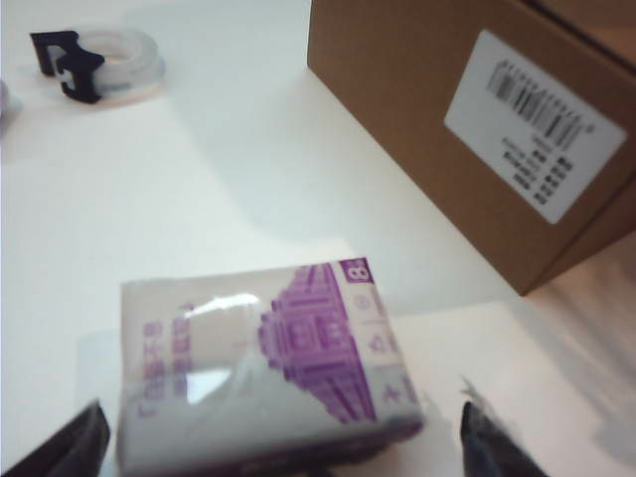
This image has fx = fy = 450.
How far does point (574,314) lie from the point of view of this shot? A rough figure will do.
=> 18 cm
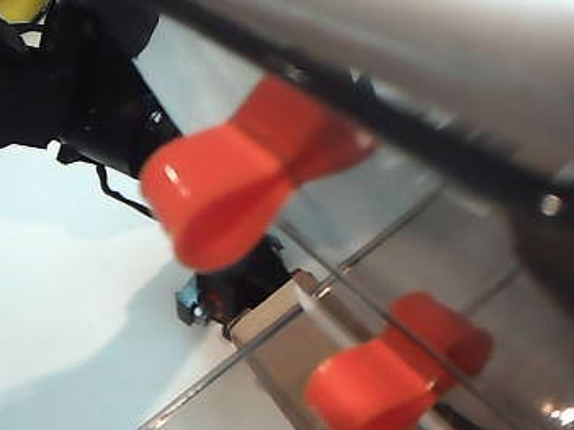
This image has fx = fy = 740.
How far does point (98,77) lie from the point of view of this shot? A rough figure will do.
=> 37 cm
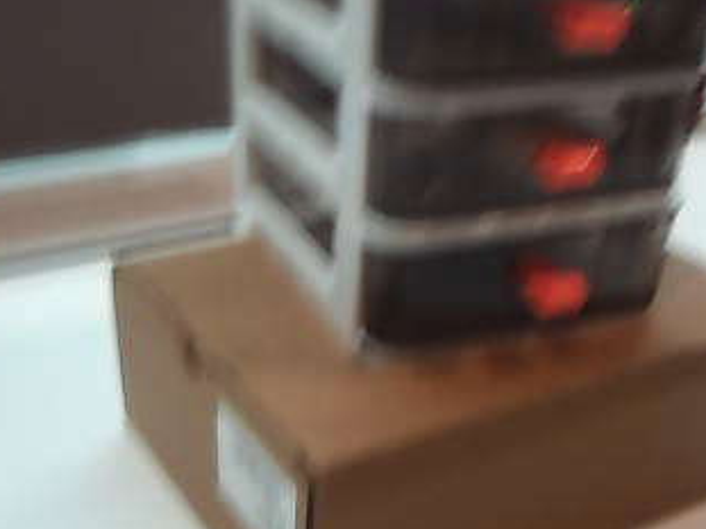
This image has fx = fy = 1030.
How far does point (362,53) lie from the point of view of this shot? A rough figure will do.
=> 33 cm
